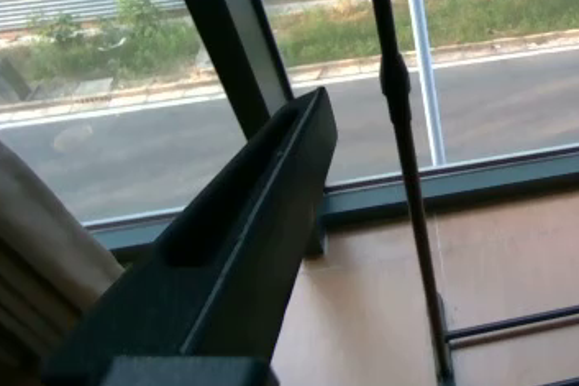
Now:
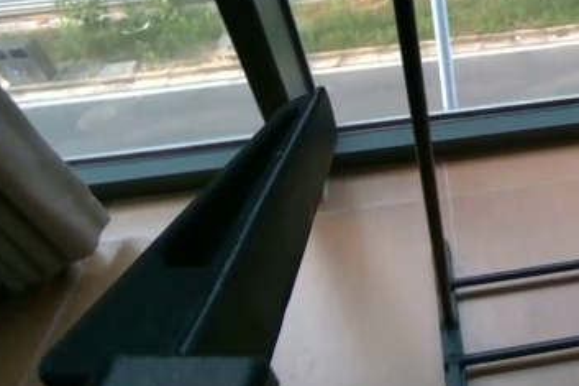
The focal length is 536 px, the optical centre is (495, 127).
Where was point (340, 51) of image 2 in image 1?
[320, 64]
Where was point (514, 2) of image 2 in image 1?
[492, 10]
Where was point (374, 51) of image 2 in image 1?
[355, 63]
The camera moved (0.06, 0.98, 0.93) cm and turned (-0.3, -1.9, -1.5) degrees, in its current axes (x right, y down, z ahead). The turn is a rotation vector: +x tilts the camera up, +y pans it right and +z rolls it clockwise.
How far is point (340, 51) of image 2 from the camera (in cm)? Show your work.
Same point in image 1: (320, 64)
Lens distortion: small
Corrected for the turn = (320, 64) rotated by (0.3, 1.9, 1.5) degrees = (341, 58)
Shift in y = 58 - 51 = 7 px, too small to triangulate
Depth by eye ~ 125.6 cm
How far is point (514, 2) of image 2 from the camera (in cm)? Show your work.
Same point in image 1: (492, 10)
Lens distortion: small
Corrected for the turn = (492, 10) rotated by (0.3, 1.9, 1.5) degrees = (513, 7)
Shift in y = 7 - 2 = 5 px, too small to triangulate
Depth by eye ~ 126.4 cm
